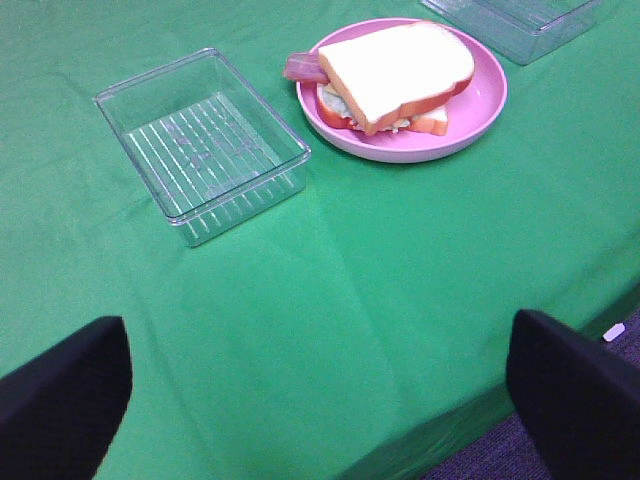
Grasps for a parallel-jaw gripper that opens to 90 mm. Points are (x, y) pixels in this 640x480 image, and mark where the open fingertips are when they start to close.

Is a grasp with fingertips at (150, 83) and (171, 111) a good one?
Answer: Yes

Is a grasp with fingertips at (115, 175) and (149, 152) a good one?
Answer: Yes

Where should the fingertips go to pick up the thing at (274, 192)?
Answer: [[237, 132], [287, 111]]

